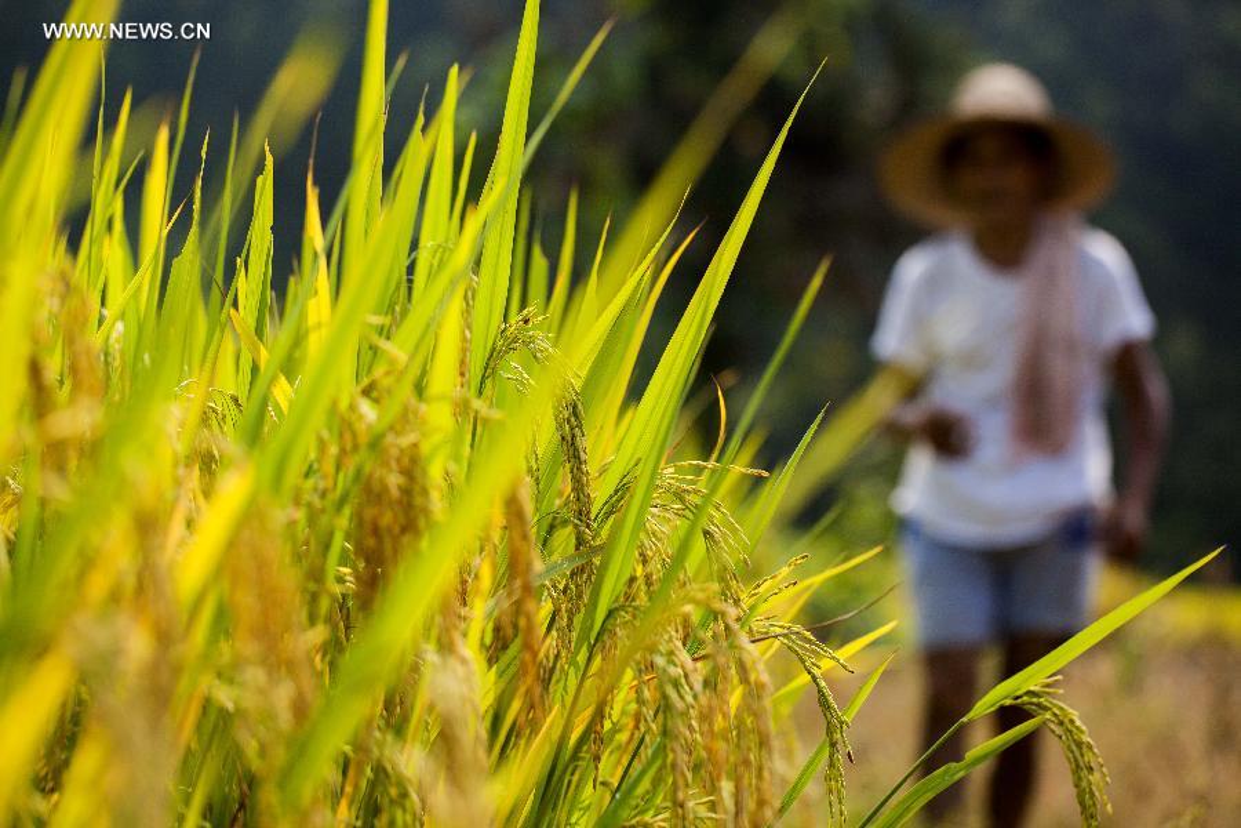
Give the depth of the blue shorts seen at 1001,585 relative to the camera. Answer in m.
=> Roughly 3.306 m
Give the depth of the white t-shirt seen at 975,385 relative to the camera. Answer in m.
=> Roughly 3.331 m
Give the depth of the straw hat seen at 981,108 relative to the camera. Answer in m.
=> Roughly 3.467 m
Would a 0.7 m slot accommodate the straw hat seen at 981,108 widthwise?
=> Yes
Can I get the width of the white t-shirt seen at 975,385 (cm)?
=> Roughly 46.2 cm
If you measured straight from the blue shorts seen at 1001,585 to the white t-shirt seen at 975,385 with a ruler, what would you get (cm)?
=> Roughly 34.0 cm
